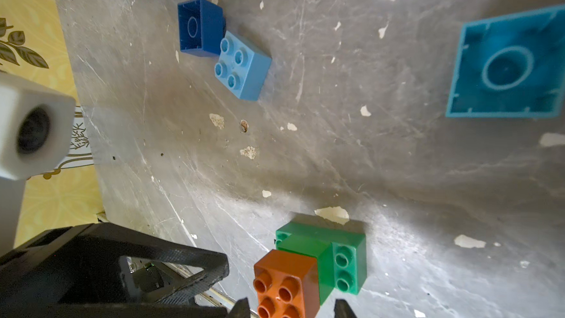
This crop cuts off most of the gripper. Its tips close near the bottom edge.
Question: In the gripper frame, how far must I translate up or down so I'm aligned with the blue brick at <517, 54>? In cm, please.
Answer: 9.3 cm up

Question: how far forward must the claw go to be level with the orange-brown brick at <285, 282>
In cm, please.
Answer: approx. 1.7 cm

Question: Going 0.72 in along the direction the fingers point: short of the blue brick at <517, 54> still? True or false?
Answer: true

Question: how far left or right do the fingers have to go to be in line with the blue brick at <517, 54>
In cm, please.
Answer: 8.3 cm to the right

